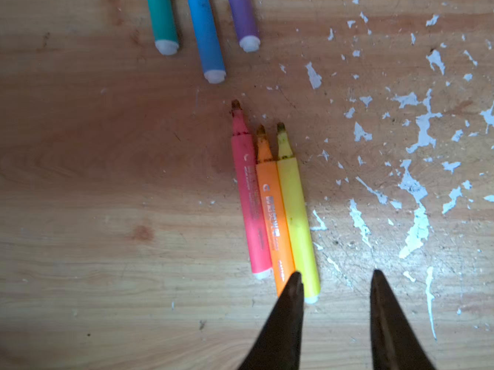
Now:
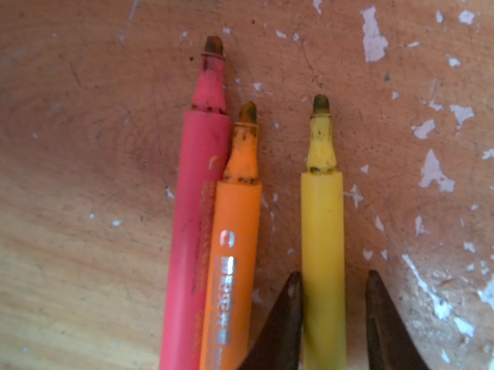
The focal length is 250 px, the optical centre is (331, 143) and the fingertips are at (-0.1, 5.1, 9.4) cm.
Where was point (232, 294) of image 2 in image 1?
[275, 212]
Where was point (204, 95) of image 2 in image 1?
[235, 128]
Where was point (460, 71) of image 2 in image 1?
[360, 79]
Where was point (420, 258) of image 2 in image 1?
[365, 176]
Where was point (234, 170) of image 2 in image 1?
[261, 157]
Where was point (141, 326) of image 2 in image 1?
[236, 249]
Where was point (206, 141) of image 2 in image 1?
[241, 149]
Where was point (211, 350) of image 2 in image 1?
[273, 241]
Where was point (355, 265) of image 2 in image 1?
[333, 189]
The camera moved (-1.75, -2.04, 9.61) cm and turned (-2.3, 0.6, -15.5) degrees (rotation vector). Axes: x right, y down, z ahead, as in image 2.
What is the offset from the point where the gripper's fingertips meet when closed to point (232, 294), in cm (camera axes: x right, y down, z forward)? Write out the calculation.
Match in image 1: (275, 212)
Lens distortion: small
Without the rotation = (275, 212) rotated by (2.3, -0.6, 15.5) degrees = (258, 184)
Disparity in y = 184 - 294 = -110 px
Pixels from centre = 184 - 143 = 41 px
Depth = (focal length * move down - pixels from centre * move ahead) / disparity = (250 * (-2.04) - 41 * 9.61) / (-110) = (-510 - 394.01) / (-110) = -904.01 / (-110) = 8.2 cm
Right of the camera ≈ -3.3 cm
Down from the camera ≈ 4.7 cm
Offset = (right, down, depth) - fingertips = (-3.3, 4.7, 8.2) - (-0.1, 5.1, 9.4) = (-3.2, -0.4, -1.2) cm
Would the fingertips close on that exact spot? maybe
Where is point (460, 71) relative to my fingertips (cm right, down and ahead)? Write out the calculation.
Match in image 1: (360, 79)
Lens distortion: small
Without the rotation = (360, 79) rotated by (2.3, -0.6, 15.5) degrees = (375, 78)
Disparity in x = 375 - 460 = -85 px
Pixels from centre = 375 - 331 = 44 px
Depth = (focal length * move right - pixels from centre * move ahead) / disparity = (250 * (-1.75) - 44 * 9.61) / (-85) = (-437.5 - 422.84) / (-85) = -860.34 / (-85) = 10.1 cm
Right of the camera ≈ 5.2 cm
Down from the camera ≈ -2.7 cm
Offset = (right, down, depth) - fingertips = (5.2, -2.7, 10.1) - (-0.1, 5.1, 9.4) = (5.3, -7.8, 0.7) cm
Would the fingertips close on that exact spot? no
